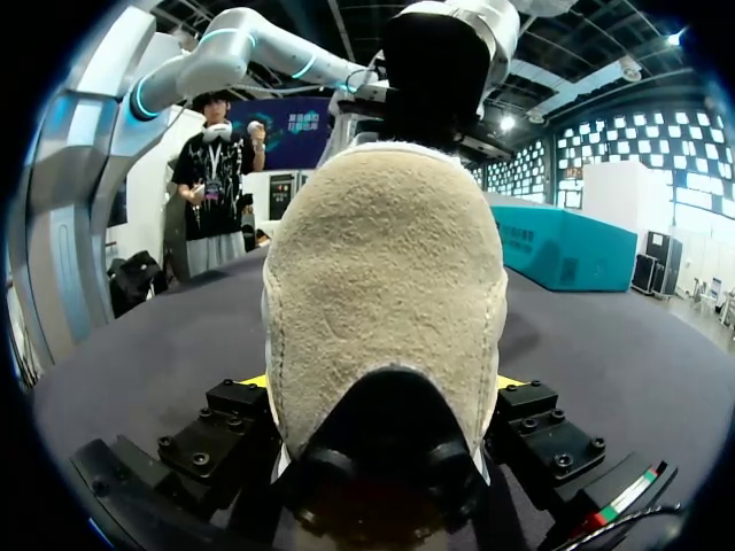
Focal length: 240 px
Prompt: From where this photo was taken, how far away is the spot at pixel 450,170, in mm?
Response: 62 millimeters

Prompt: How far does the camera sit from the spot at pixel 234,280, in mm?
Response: 337 millimeters

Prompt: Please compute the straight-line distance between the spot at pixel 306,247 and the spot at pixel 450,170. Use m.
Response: 0.046 meters

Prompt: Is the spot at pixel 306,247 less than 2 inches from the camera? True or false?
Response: false

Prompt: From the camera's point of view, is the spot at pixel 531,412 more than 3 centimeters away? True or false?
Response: true

